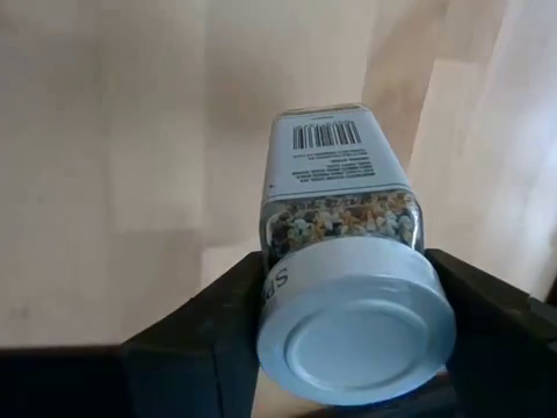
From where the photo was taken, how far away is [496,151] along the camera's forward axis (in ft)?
0.945

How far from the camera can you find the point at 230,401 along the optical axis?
7.6 cm

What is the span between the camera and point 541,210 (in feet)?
1.118

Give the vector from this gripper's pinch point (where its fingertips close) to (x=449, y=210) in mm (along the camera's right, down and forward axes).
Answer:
(120, -18, 190)

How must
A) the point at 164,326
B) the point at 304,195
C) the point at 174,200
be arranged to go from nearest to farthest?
1. the point at 164,326
2. the point at 304,195
3. the point at 174,200

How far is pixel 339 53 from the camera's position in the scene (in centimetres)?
21.4

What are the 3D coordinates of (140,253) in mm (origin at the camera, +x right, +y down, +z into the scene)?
(-79, 26, 225)

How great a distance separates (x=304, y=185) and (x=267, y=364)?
45 mm

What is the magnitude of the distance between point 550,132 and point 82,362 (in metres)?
0.370

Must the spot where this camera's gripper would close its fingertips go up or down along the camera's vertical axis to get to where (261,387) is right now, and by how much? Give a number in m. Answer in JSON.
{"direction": "down", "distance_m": 0.125}

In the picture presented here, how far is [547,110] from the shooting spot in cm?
28.8

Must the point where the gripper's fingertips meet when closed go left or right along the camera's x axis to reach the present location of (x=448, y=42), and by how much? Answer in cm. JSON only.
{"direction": "right", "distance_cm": 9.0}

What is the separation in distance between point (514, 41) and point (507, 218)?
0.504ft

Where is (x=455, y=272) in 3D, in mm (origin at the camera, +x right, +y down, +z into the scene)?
(42, 15, 87)

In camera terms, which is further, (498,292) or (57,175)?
(57,175)

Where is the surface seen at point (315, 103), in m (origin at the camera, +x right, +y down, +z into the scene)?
(0.022, -0.062, 0.223)

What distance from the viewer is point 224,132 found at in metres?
0.212

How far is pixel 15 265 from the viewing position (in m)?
0.205

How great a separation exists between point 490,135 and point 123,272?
0.274m

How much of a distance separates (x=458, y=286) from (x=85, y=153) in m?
0.181

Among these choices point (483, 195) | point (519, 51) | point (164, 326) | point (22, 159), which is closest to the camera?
point (164, 326)

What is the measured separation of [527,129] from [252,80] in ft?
0.754

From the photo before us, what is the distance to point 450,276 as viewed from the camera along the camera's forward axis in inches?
3.41

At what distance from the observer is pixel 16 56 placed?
16.9cm

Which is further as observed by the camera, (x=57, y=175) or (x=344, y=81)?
(x=344, y=81)

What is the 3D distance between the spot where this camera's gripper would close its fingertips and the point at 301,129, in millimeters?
55

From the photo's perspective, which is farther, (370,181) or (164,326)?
(370,181)
